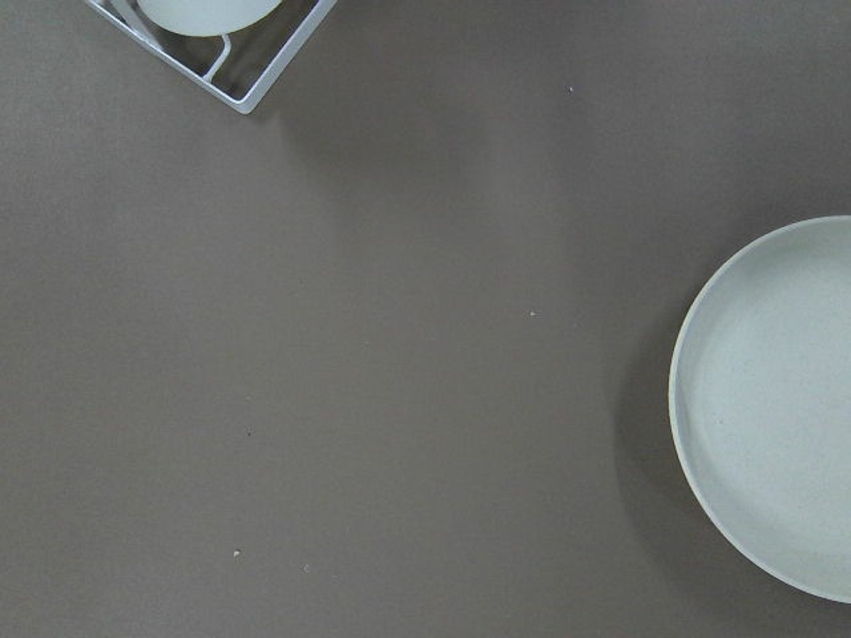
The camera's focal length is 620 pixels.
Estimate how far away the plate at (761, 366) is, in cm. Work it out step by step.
Actual size ≈ 17.2 cm
Edges: (759, 238), (759, 565)
Size in the image = 565 - 238 = 327 px
Depth = focal length · actual size / size in the image = 620 · 17.2 / 327 = 32.6 cm
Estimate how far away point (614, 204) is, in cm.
35.1
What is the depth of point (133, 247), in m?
0.344
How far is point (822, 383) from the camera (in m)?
0.342
